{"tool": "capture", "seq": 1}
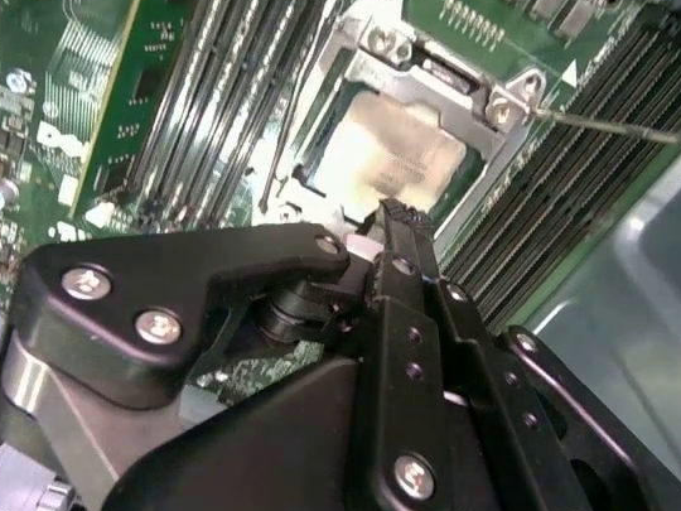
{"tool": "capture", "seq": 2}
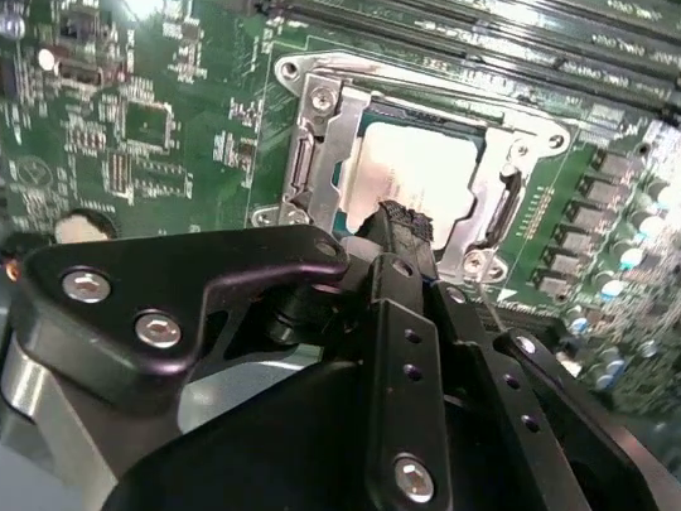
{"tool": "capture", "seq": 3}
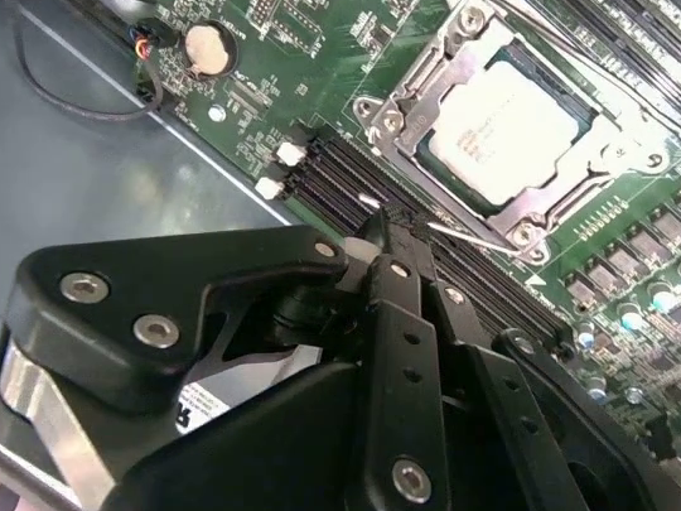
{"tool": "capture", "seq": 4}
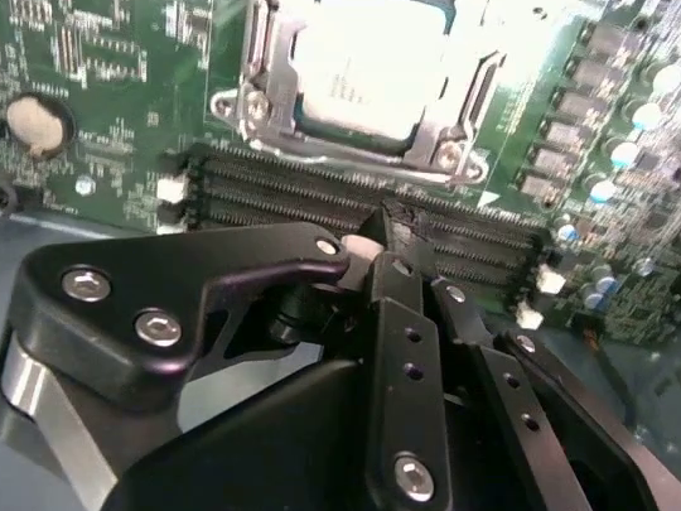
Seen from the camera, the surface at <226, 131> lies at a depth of 18.5 centimetres.
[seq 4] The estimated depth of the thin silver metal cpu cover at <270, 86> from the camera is 16.8 centimetres.
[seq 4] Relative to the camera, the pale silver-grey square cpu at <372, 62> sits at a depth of 15.9 centimetres.
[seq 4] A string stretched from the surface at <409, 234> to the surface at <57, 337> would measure 9.5 centimetres.
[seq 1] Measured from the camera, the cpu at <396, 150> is 17.0 centimetres away.
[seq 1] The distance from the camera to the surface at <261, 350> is 10.5 centimetres.
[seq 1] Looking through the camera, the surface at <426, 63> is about 15.8 centimetres away.
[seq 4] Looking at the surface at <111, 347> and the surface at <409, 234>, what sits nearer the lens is the surface at <111, 347>.
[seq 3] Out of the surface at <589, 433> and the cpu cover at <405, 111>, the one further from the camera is the cpu cover at <405, 111>.
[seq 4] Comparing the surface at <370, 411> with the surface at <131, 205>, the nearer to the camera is the surface at <370, 411>.
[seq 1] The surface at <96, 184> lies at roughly 15.9 centimetres from the camera.
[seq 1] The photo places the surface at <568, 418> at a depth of 10.1 centimetres.
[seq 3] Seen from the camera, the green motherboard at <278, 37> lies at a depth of 20.1 centimetres.
